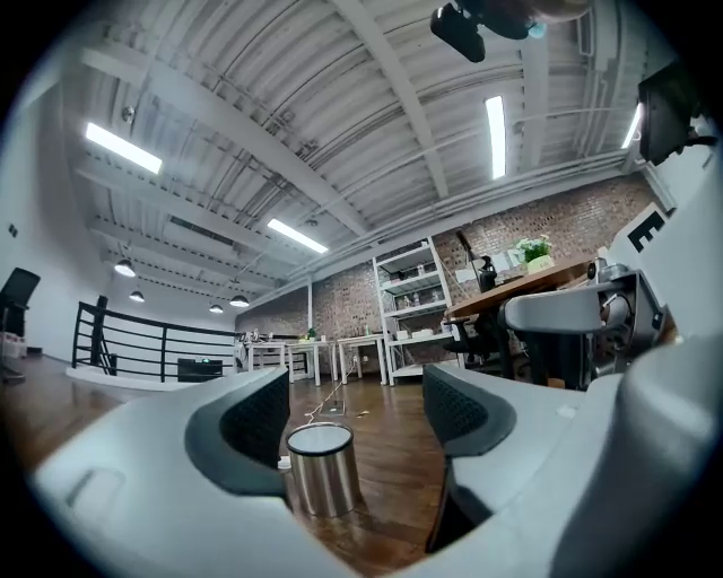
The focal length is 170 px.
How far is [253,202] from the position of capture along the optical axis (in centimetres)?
245.5

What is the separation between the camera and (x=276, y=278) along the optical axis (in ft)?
17.00

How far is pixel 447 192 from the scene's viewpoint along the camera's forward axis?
7.902 ft

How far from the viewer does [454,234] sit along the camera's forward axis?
110.29 inches

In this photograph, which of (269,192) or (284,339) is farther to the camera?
(284,339)

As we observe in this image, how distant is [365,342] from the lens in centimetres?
269.1

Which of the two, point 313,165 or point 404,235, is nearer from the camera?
point 313,165

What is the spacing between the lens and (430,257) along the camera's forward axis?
270.3cm

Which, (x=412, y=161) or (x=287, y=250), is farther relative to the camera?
(x=287, y=250)

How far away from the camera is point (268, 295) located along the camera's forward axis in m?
5.30

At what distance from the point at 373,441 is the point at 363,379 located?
2100mm

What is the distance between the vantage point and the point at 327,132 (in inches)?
65.83

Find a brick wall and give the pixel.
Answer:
[565, 231]

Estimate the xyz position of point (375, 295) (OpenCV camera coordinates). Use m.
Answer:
(0.298, 0.202, 3.397)

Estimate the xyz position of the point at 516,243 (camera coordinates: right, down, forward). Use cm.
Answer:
(253.7, -68.3, 215.9)

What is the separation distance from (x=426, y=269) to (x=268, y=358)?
3.60 metres

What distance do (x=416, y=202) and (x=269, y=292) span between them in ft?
16.70

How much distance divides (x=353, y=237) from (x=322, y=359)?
2.91 metres
